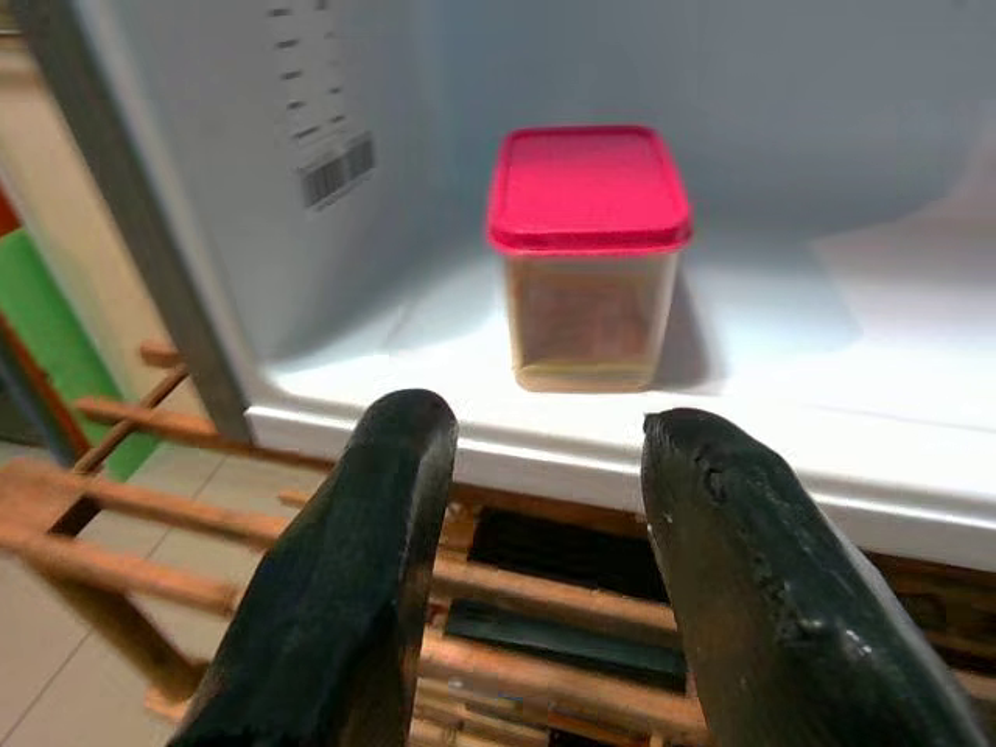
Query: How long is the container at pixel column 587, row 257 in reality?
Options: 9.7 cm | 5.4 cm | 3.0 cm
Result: 9.7 cm
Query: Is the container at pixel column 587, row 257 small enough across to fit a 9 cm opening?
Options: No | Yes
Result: Yes
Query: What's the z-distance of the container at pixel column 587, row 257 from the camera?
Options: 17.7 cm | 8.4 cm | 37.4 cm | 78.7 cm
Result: 17.7 cm
